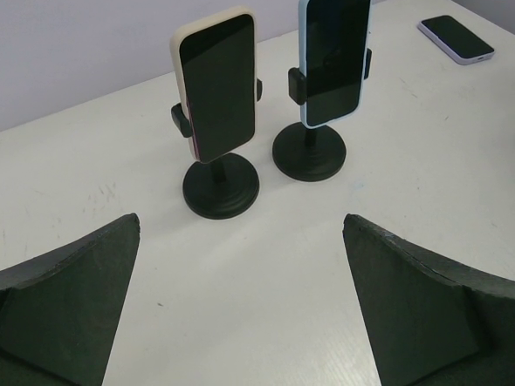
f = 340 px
Input: Relative to the hand, does the phone seen at <212, 48> fall on the left or right?
Output: Left.
Input: L/R offset to the brown round-based stand seen at <309, 155> from the tips? Roughly is fine.
Output: Right: 10 centimeters.
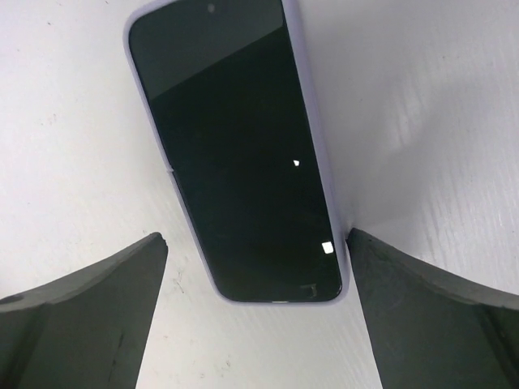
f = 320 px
Input: Relative to the hand, does the phone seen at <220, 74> fall on the left or right?
Output: Left.
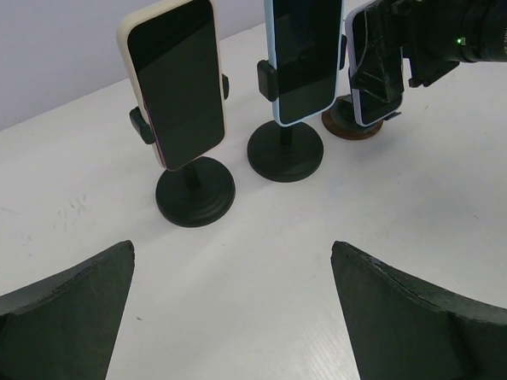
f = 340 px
Input: Relative to the hand, does the brown round-based stand seen at <339, 119> fall on the left or right?
Output: Right.
